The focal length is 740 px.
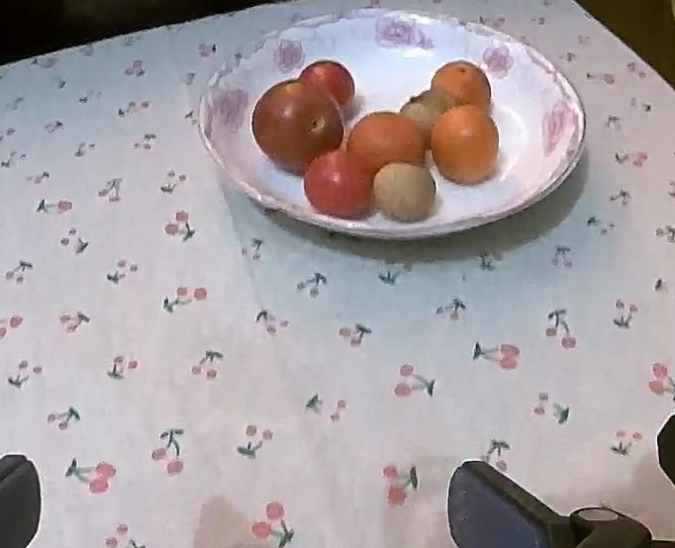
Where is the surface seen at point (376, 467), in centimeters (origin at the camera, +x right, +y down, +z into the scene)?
(1.4, 6.5, 24.3)

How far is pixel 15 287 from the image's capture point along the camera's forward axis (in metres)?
0.300

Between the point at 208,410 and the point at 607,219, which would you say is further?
the point at 607,219

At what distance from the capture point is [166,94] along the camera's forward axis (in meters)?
0.402

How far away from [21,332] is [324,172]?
0.142 meters

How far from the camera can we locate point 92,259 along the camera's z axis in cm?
31.2

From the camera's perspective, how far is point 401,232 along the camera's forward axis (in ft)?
0.909

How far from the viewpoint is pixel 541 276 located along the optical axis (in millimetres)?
301

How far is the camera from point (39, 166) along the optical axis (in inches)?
14.12

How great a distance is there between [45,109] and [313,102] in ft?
0.584

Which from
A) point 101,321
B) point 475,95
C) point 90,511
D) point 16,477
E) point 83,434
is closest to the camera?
point 16,477

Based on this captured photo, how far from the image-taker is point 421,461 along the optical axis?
0.244 m

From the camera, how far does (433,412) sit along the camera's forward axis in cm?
25.7

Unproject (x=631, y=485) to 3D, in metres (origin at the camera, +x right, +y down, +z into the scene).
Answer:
(0.103, 0.071, 0.232)

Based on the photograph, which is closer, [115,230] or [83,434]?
[83,434]

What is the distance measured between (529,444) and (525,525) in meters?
0.144

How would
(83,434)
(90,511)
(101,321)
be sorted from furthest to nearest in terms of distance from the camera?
(101,321)
(83,434)
(90,511)

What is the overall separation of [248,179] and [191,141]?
75 mm

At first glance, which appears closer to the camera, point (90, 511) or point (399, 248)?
point (90, 511)

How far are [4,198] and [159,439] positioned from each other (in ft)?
0.553

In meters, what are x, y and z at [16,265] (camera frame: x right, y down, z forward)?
(-0.143, -0.004, 0.308)

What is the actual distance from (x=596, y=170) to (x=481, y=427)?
164mm

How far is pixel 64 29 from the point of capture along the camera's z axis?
502mm
